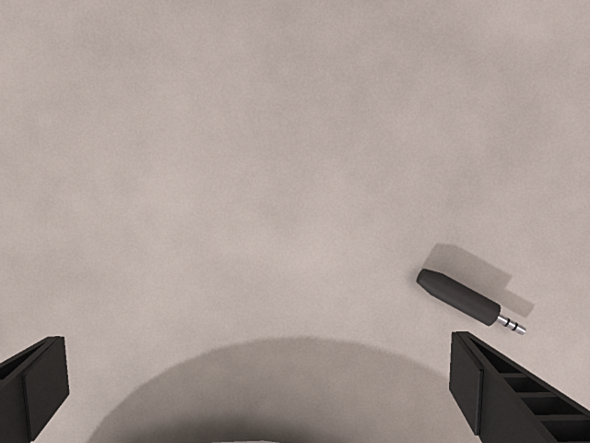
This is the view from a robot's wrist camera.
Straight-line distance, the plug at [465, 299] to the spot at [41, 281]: 16.7 cm.
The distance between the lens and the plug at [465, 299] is 21.6 cm.
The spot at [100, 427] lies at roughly 24.4 cm from the camera.
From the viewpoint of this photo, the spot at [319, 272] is 22.6 cm away.
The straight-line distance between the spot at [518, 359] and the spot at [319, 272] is 8.7 cm.
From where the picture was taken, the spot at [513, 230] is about 22.0 cm away.
